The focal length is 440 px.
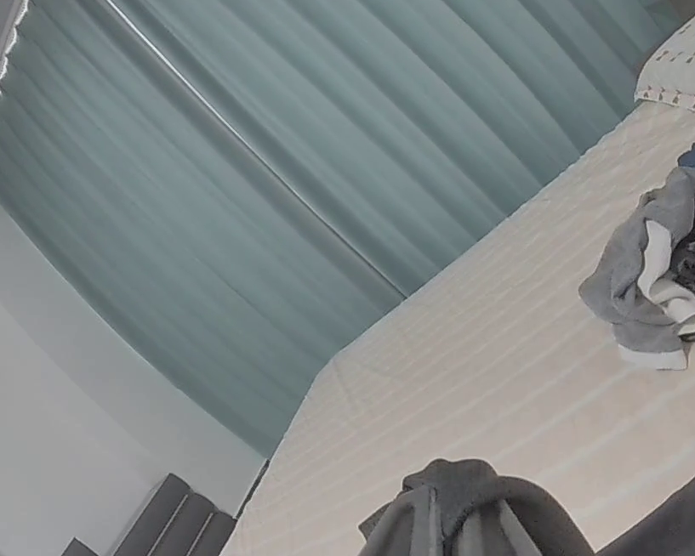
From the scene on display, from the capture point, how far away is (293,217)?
6.615ft

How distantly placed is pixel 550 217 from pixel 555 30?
2.714ft

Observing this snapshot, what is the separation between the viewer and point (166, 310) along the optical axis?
2.555 m

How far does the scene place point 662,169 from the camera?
0.724 meters

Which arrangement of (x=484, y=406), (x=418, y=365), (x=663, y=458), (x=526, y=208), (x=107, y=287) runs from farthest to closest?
(x=107, y=287) → (x=526, y=208) → (x=418, y=365) → (x=484, y=406) → (x=663, y=458)

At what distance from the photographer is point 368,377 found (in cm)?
129.5

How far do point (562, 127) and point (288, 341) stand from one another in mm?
1696

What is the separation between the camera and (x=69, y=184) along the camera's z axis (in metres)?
2.379

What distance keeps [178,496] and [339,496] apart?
202.9 centimetres

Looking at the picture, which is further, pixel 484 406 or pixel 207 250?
pixel 207 250

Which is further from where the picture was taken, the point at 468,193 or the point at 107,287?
the point at 107,287

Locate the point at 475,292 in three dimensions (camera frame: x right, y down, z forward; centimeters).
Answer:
(32.9, 4.0, 111.1)

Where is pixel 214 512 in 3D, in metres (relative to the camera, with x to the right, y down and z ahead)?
(-0.834, 1.392, 2.488)

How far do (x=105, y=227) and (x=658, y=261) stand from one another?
2.671 meters

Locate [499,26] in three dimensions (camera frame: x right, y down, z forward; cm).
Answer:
(52.9, -92.4, 140.2)

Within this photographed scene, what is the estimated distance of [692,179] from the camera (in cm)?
44.5

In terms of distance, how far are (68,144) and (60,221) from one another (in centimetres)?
51.2

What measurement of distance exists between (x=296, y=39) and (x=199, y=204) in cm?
92.3

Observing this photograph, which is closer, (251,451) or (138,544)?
(138,544)

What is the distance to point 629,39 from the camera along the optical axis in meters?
1.269

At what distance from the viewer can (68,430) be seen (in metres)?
2.402

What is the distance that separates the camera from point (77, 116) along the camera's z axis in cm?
215.3

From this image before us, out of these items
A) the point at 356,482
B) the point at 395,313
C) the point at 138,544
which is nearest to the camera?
the point at 356,482
